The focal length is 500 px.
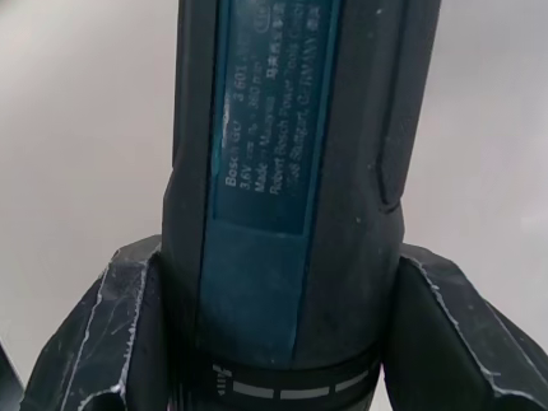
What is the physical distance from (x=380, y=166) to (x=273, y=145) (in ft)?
0.047

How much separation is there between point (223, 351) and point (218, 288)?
0.011 metres

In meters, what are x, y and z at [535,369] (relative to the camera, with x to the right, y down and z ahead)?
(0.032, 0.020, 0.063)

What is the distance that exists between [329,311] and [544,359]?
0.027m

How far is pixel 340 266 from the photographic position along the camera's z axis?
0.228 ft

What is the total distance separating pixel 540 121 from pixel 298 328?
0.291 feet

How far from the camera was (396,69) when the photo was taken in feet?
0.209

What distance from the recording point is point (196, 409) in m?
0.081

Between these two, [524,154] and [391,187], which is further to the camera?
[524,154]

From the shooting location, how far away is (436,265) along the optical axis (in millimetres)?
79

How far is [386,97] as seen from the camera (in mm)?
64

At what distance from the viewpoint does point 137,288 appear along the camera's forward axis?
7.1 centimetres

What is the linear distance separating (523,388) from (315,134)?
3.8 centimetres

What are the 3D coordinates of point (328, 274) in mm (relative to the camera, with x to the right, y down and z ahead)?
(7, 9, 69)

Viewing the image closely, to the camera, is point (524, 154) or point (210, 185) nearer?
point (210, 185)

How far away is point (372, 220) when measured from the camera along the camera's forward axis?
2.70 inches

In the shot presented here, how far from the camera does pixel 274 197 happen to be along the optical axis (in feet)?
0.215

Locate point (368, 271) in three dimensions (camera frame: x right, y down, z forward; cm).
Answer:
(1.3, 0.9, 7.2)

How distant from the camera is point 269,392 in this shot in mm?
76
